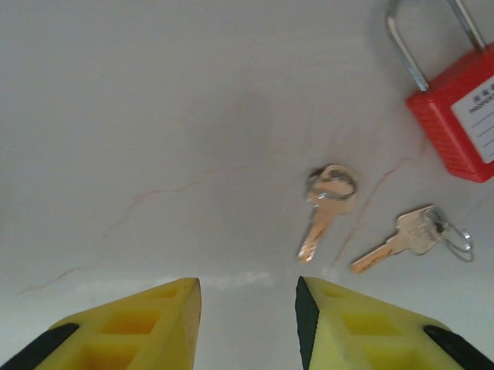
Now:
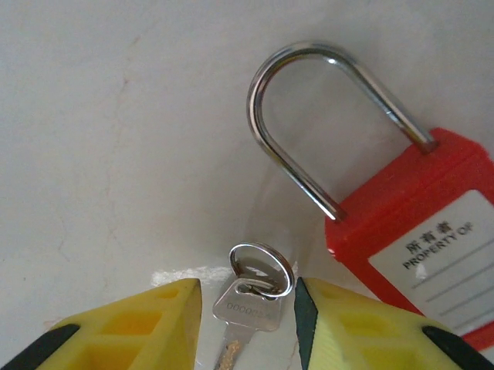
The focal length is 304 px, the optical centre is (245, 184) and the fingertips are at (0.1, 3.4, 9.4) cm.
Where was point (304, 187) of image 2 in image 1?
[410, 69]
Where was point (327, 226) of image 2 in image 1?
[416, 98]
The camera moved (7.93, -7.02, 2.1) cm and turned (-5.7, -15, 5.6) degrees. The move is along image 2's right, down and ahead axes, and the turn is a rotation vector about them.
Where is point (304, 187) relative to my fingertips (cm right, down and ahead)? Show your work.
Same point in image 1: (410, 69)
Lens distortion: small
Corrected for the turn = (410, 69) rotated by (5.7, 15, -5.6) degrees = (529, -21)
Disparity in x = 529 - 304 = 225 px
Pixels from centre = 529 - 245 = 284 px
Depth = (focal length * move right - pixels from centre * move ahead) / disparity = (304 * 7.93 - 284 * 2.1) / 225 = (2410.72 - 596.4) / 225 = 1814.32 / 225 = 8.1 cm
Right of the camera = (x - centre x) * depth / focal length = (304 - 245) * 8.1 / 304 = 1.6 cm
Down from the camera = (y - centre y) * depth / focal length = (187 - 184) * 8.1 / 304 = 0.1 cm
From the fingertips = (right, down, depth) - fingertips = (1.6, 0.1, 8.1) - (0.1, 3.4, 9.4) = (1.5, -3.3, -1.3) cm
Between the fingers? no
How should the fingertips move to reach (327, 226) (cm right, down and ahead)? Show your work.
Same point in image 1: (416, 98)
Lens distortion: small
Corrected for the turn = (416, 98) rotated by (5.7, 15, -5.6) degrees = (539, 15)
Disparity in x = 539 - 327 = 212 px
Pixels from centre = 539 - 245 = 294 px
Depth = (focal length * move right - pixels from centre * move ahead) / disparity = (304 * 7.93 - 294 * 2.1) / 212 = (2410.72 - 617.4) / 212 = 1793.32 / 212 = 8.5 cm
Right of the camera = (x - centre x) * depth / focal length = (327 - 245) * 8.5 / 304 = 2.3 cm
Down from the camera = (y - centre y) * depth / focal length = (226 - 184) * 8.5 / 304 = 1.2 cm
From the fingertips = (right, down, depth) - fingertips = (2.3, 1.2, 8.5) - (0.1, 3.4, 9.4) = (2.2, -2.2, -0.9) cm
Between the fingers? no
